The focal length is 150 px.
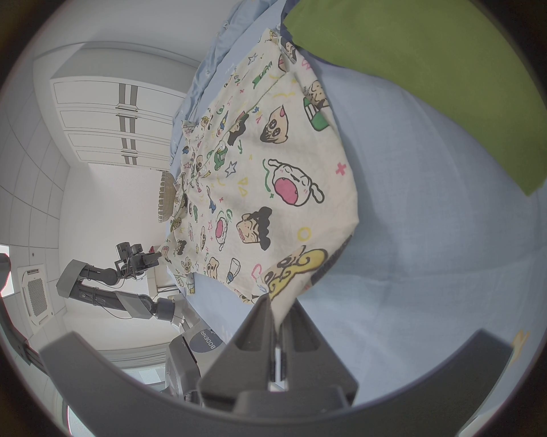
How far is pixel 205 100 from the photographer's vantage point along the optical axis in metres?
0.443

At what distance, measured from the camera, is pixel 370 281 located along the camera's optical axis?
7.5 centimetres

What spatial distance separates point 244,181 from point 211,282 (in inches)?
7.90

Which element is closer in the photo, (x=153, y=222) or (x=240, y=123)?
(x=240, y=123)

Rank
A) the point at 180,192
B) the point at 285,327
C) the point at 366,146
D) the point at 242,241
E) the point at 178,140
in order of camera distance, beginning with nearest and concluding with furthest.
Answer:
the point at 285,327 < the point at 366,146 < the point at 242,241 < the point at 180,192 < the point at 178,140

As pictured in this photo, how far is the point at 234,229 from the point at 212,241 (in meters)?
0.094

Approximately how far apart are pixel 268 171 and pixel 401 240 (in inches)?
4.70

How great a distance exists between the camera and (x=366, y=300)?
0.245ft

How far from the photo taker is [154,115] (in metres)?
1.034

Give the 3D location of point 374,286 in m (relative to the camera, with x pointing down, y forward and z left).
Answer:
(0.040, 0.073, -0.060)

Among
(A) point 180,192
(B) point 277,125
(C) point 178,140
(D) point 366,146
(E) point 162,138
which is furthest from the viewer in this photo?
(E) point 162,138

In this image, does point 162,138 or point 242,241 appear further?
point 162,138

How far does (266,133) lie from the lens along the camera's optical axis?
14.5cm

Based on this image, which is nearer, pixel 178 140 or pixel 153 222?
pixel 178 140

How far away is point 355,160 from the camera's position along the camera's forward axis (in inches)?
3.35

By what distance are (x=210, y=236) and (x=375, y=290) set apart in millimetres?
254

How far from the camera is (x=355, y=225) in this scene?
7.9 cm

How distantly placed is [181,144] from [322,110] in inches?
39.00

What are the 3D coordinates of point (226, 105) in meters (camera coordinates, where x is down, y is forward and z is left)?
(-0.231, 0.249, 0.096)

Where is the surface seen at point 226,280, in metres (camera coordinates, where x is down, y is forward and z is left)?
(0.087, 0.194, 0.067)

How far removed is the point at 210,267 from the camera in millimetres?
236

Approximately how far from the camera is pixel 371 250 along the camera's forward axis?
76 mm

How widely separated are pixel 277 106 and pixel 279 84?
31 mm
